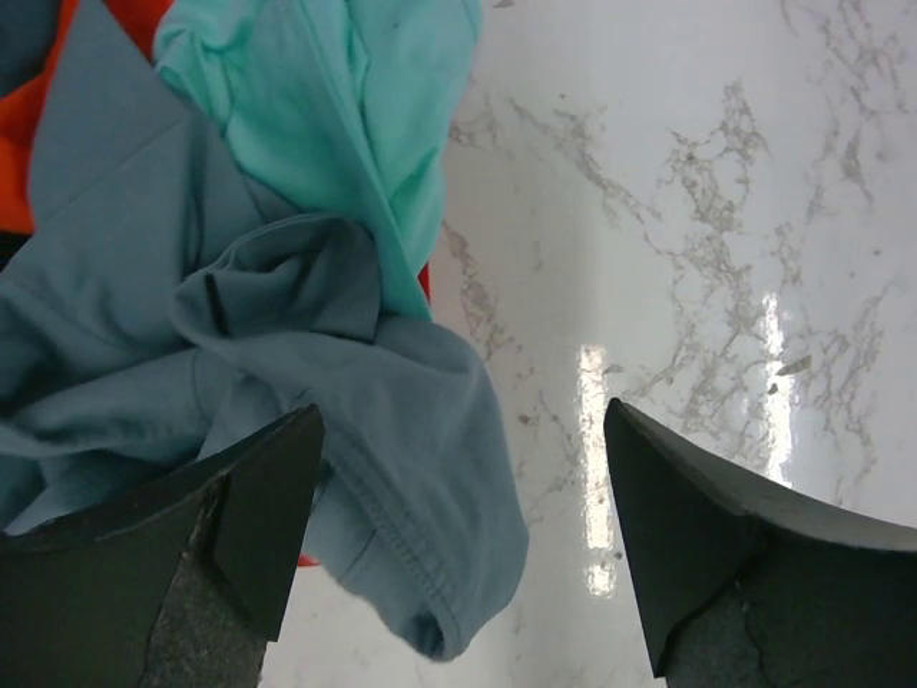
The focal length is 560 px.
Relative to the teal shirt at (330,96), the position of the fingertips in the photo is lower.
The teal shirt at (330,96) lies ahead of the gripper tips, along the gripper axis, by 6 inches.
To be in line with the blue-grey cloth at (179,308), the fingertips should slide 5 inches to the left.
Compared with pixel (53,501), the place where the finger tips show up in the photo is higher.
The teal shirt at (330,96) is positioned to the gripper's left.
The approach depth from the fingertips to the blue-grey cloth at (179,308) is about 3 inches.
